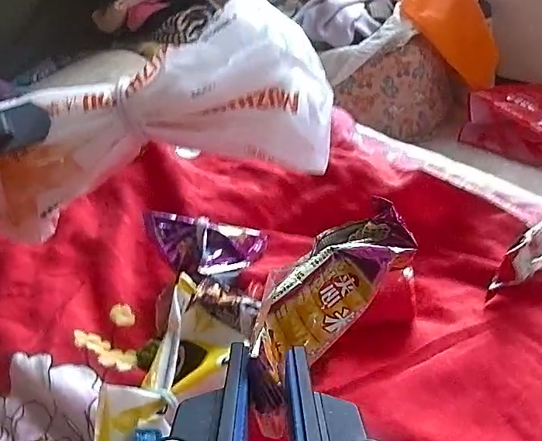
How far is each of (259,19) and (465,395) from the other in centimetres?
19.7

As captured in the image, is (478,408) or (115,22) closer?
(478,408)

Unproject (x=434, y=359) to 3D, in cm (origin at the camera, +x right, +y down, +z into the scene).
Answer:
(8.3, 6.9, 22.4)

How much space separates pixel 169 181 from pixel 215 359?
0.221 metres

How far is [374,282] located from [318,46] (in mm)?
1425

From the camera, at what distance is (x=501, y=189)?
34.8cm

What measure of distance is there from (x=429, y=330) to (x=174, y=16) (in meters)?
1.653

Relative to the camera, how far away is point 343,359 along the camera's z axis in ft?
0.785

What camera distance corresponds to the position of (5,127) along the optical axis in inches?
6.51

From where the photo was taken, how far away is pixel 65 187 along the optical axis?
19.9cm

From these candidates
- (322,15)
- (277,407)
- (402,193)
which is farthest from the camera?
(322,15)

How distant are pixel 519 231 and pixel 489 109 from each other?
123.0 cm

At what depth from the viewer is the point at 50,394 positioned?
0.242m

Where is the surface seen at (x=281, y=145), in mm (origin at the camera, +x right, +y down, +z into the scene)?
(5, -32, 202)

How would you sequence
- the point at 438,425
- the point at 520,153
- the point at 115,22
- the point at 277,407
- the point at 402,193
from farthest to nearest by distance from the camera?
the point at 115,22 → the point at 520,153 → the point at 402,193 → the point at 438,425 → the point at 277,407

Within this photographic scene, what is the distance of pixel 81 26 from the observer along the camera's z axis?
6.327 feet

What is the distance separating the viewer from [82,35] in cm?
194.2

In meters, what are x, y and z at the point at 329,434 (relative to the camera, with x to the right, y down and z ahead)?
(0.011, 0.041, 0.086)

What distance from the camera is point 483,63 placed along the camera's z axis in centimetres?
138.9

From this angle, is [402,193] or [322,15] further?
[322,15]

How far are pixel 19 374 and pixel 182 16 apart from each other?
62.80 inches

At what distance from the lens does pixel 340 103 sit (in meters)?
1.460
